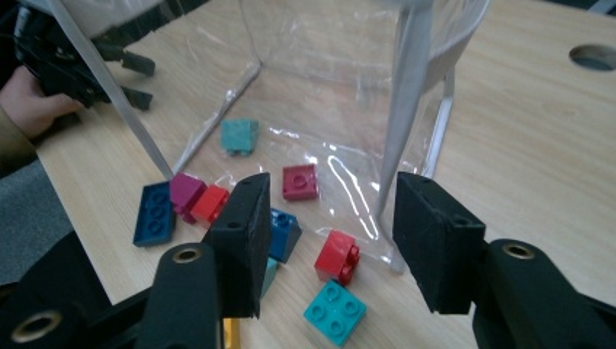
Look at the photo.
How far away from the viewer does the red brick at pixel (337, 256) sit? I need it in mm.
Roughly 224 mm.
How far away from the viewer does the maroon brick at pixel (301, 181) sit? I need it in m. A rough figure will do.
I'd estimate 0.29 m.
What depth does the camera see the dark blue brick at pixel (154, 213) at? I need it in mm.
Roughly 300 mm.
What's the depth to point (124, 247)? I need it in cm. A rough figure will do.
Close to 29 cm.
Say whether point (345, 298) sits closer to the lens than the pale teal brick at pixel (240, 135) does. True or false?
true
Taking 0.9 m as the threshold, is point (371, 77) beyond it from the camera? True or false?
false
